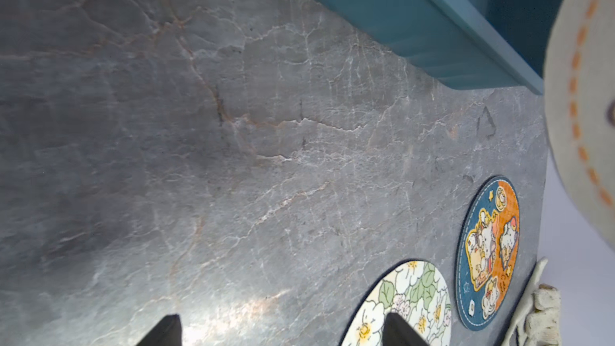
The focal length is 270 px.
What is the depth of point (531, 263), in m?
0.418
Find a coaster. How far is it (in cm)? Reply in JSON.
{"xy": [488, 245], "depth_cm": 32.0}
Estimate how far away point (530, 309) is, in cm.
39.6
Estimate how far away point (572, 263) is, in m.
0.421
